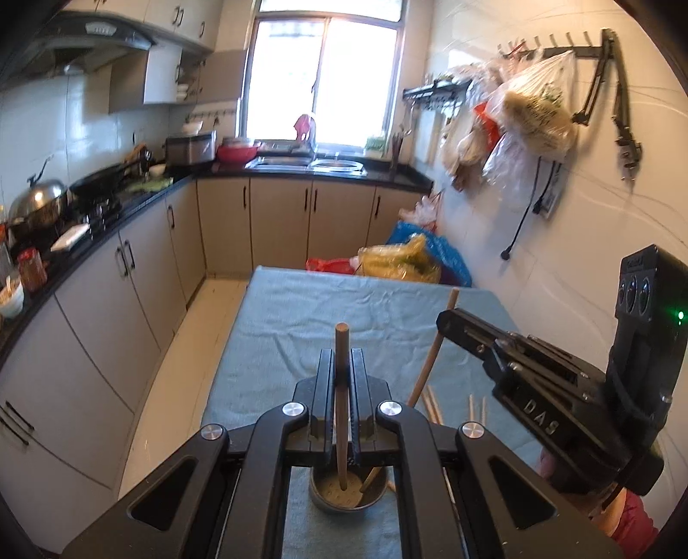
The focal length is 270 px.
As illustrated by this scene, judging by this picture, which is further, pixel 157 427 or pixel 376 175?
pixel 376 175

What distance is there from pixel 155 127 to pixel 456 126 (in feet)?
6.593

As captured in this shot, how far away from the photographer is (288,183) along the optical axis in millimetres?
1412

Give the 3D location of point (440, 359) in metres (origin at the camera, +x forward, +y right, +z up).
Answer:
(0.498, 0.201, -0.145)

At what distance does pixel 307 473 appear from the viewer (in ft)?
0.962

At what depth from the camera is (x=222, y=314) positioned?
1492 mm

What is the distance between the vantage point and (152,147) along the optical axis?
4.528 feet

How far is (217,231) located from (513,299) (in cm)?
164.9

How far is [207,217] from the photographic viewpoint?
148.9cm

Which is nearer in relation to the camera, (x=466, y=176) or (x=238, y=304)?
(x=466, y=176)

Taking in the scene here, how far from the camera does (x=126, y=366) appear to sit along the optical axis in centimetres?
80.3

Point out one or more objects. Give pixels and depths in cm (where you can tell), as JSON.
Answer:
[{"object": "metal holder", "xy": [348, 495], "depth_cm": 25.0}, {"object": "blue cloth", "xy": [366, 310], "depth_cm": 59.5}, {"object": "wooden chopstick", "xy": [342, 409]}]

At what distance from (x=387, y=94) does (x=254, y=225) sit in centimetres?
141.8

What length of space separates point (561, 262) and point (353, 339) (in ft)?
2.013

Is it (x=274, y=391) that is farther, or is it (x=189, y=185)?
(x=189, y=185)

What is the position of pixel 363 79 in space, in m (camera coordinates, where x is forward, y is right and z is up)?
(1.544, 0.170, 1.587)

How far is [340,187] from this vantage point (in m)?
1.441

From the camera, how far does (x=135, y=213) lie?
0.812 meters
